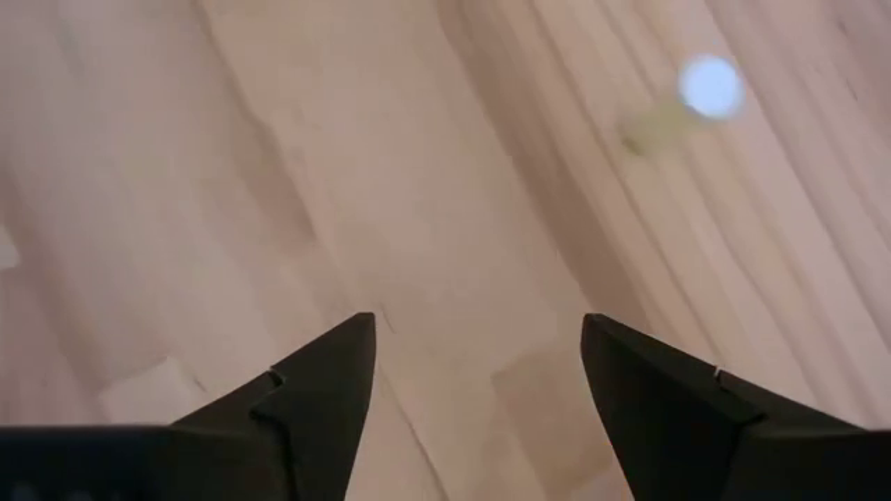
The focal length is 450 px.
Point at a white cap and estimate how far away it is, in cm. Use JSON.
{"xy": [713, 92], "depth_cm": 19.1}
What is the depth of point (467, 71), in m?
0.249
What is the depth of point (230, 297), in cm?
23.6
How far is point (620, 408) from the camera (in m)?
0.089
